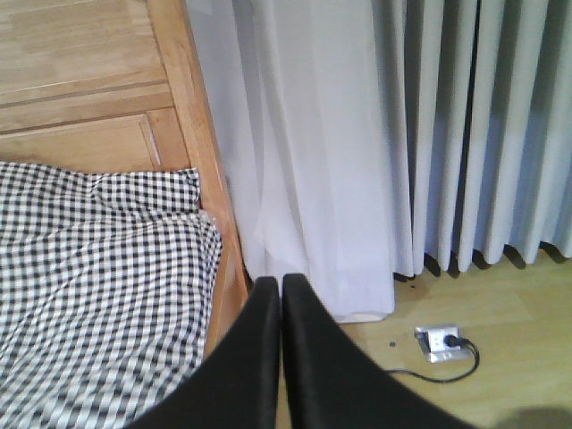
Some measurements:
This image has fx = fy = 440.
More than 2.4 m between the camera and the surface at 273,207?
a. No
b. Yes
a
